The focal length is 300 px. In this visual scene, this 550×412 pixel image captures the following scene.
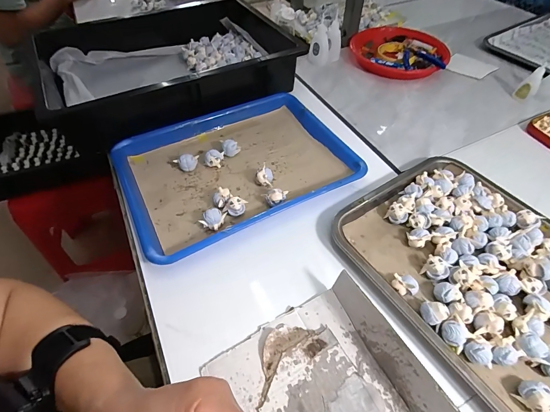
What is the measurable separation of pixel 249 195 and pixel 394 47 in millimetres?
540

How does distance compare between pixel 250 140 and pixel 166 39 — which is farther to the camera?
pixel 166 39

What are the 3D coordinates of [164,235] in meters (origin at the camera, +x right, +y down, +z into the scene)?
(-0.147, 0.039, 0.405)

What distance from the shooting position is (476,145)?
515mm

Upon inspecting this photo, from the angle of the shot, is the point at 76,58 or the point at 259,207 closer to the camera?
the point at 259,207

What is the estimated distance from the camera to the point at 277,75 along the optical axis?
0.599 m

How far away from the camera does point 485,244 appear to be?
369mm

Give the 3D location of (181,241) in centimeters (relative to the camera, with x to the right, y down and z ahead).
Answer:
(-12.2, 4.6, 39.6)

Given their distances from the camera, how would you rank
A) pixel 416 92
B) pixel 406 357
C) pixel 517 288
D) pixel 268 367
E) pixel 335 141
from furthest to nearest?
1. pixel 416 92
2. pixel 335 141
3. pixel 517 288
4. pixel 268 367
5. pixel 406 357

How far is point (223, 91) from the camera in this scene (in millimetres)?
603

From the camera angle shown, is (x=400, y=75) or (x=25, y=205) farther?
(x=25, y=205)

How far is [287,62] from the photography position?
57.2 centimetres

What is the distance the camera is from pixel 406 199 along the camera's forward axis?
40.5cm

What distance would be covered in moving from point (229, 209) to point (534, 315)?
1.176 feet

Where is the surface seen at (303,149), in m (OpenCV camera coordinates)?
(0.048, -0.095, 0.510)

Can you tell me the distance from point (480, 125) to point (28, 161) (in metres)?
1.367

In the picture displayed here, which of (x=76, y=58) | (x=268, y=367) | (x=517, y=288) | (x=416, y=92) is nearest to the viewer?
(x=268, y=367)

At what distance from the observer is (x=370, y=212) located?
416 millimetres

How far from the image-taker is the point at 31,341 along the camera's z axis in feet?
0.879

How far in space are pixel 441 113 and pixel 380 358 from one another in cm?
46.9

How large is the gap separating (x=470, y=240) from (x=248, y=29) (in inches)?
29.55

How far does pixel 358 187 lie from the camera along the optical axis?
17.91 inches

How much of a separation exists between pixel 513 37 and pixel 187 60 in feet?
2.585
